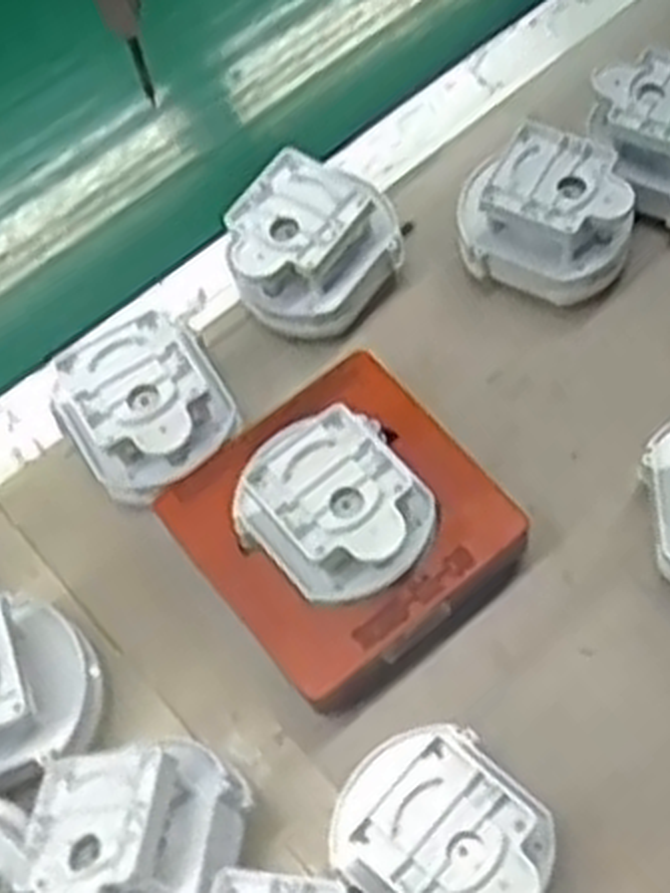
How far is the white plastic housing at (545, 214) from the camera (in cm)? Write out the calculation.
Opposite edges: (547, 125), (547, 302)
Real size: about 7.2 cm
Size in the image = 302 - 125 = 177 px
Focal length: about 1210 px
Depth = focal length * real size / size in the image = 1210 * 7.2 / 177 = 49.2 cm
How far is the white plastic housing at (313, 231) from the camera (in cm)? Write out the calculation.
Opposite edges: (368, 181), (252, 315)
Real size: about 7.2 cm
Size in the image = sqrt((368 - 252)^2 + (315 - 181)^2) = 177 px
Depth = focal length * real size / size in the image = 1210 * 7.2 / 177 = 49.2 cm
